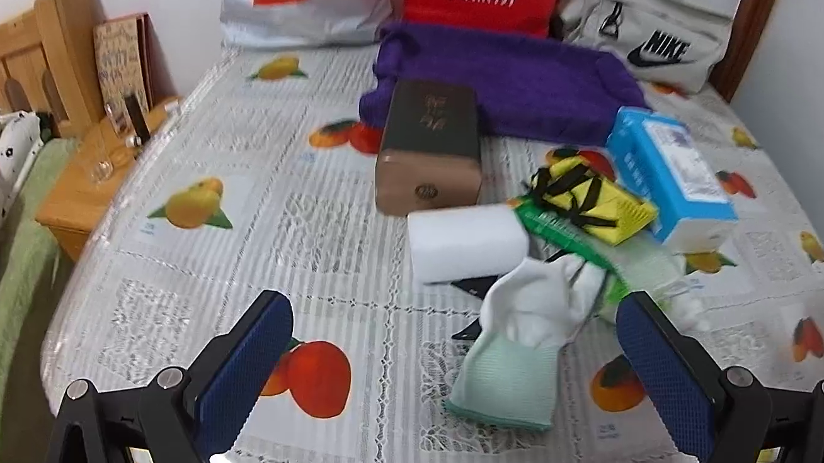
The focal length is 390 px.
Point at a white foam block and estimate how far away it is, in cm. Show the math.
Location: (469, 251)
Edges: (410, 249), (528, 237)
Span in pixels = √((528 - 410)² + (249 - 237)²) = 119 px
Real span ≈ 8.2 cm
Depth = focal length · real span / span in pixels = 390 · 8.2 / 119 = 26.9 cm
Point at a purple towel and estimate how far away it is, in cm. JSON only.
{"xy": [506, 87], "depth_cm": 48.9}
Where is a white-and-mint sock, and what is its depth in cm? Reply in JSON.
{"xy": [525, 339], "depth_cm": 23.2}
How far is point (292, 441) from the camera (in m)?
0.179
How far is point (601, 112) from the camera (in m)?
0.477
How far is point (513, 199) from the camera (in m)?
0.348
